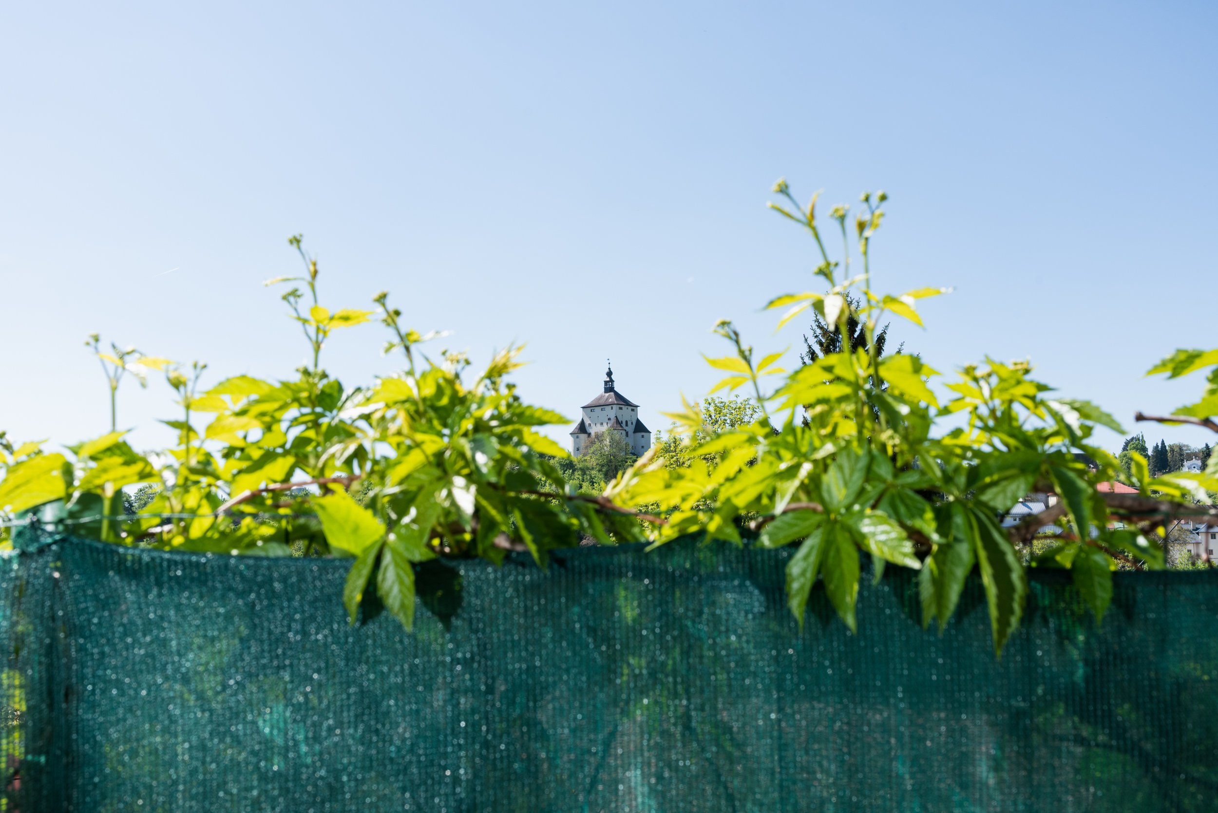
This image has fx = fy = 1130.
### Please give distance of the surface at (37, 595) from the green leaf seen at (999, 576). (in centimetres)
~72.4 cm

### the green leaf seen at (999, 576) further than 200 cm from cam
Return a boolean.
false

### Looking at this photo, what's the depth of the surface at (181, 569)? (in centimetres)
~85.3 cm

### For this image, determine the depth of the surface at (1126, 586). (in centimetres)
~85.3 cm

